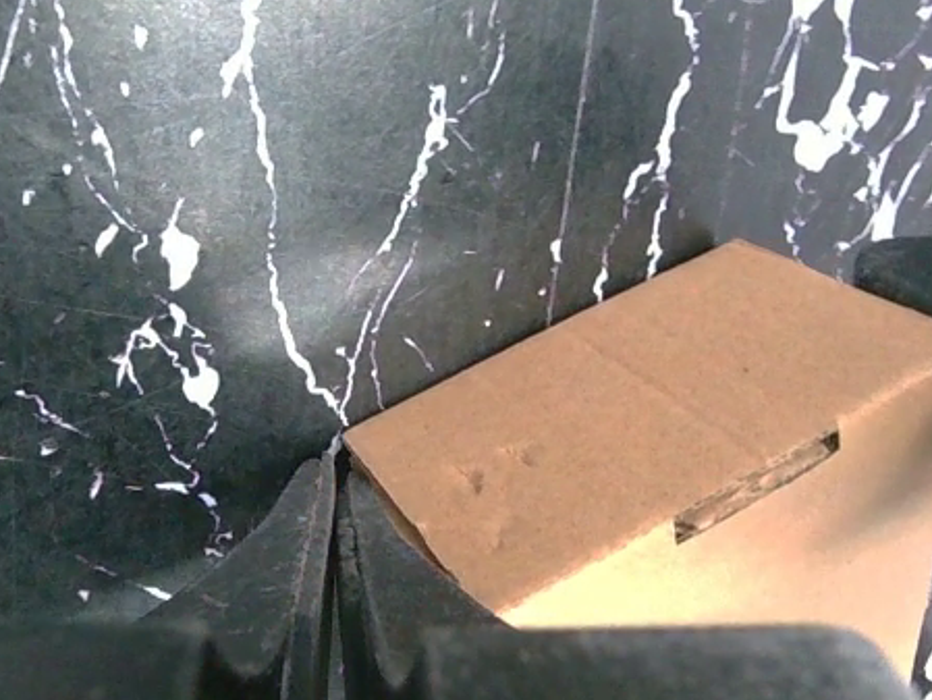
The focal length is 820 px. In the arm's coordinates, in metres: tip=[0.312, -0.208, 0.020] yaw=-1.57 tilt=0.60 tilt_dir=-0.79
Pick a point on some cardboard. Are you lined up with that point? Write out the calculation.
Cardboard: pixel (723, 447)
Going straight down, the gripper lands at: (330, 478)
Gap right in the image ≈ 0.042 m
Gap up in the image ≈ 0.023 m
Image right, in the arm's axes = (cos(yaw), sin(yaw)) = (cos(-1.57), sin(-1.57)) = (0.001, -1.000)
Image up, in the arm's axes = (-sin(yaw), cos(yaw)) = (1.000, 0.001)
Move = gap right · image right + gap up · image up = 0.042 · (0.001, -1.000) + 0.023 · (1.000, 0.001) = (0.023, -0.042) m
Target = tip + move = (0.312, -0.208) + (0.023, -0.042) = (0.335, -0.250) m
Distance to move = √(0.023² + (-0.042)²) = 0.048 m
Lined up (within 0.02 m)? 0.048 ≥ 0.02, so no
